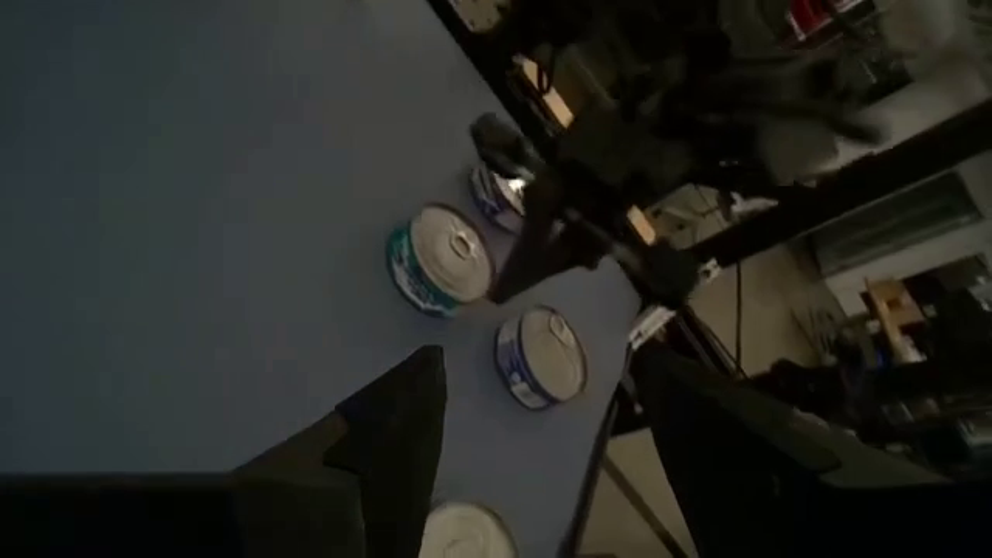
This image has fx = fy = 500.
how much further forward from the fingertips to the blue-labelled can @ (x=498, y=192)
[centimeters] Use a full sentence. The along-axis distance from the fingertips to the blue-labelled can @ (x=498, y=192) works out to 39 cm.
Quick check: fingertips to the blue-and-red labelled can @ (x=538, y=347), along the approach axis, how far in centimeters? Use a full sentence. To be level with the blue-and-red labelled can @ (x=538, y=347), the gripper must still advance 28 cm.
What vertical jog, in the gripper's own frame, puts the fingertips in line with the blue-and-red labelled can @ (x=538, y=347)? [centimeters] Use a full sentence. The up/down offset of the blue-and-red labelled can @ (x=538, y=347) from the tool axis, in the tool frame, is 14 cm down.
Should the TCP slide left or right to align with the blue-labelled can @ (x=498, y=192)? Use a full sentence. The blue-labelled can @ (x=498, y=192) lies to the gripper's left.
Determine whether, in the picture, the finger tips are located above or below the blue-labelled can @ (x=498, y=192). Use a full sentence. The finger tips appear below the blue-labelled can @ (x=498, y=192) in the picture.
